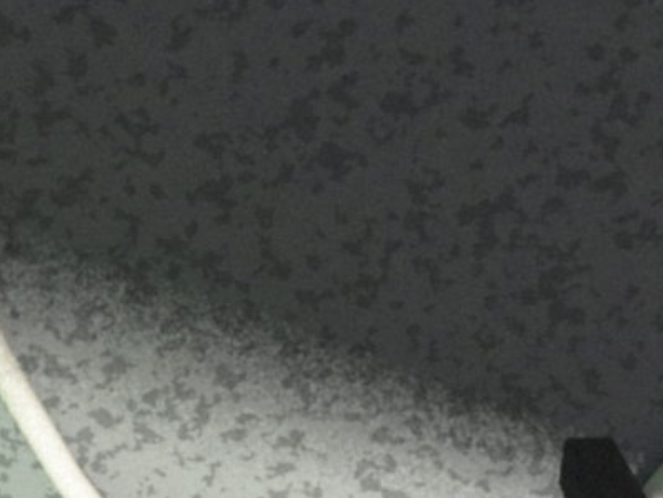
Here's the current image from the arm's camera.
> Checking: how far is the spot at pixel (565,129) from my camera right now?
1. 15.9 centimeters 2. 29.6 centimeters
1. 15.9 centimeters
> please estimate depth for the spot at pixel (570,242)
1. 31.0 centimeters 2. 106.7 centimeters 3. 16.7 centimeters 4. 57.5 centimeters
3. 16.7 centimeters
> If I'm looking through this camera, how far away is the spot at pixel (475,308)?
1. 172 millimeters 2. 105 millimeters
1. 172 millimeters
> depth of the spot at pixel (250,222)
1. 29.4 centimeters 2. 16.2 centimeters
2. 16.2 centimeters
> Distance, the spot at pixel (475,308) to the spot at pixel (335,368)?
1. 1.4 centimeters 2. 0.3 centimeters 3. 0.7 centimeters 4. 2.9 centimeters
4. 2.9 centimeters
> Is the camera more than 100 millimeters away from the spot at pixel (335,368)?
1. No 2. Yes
2. Yes
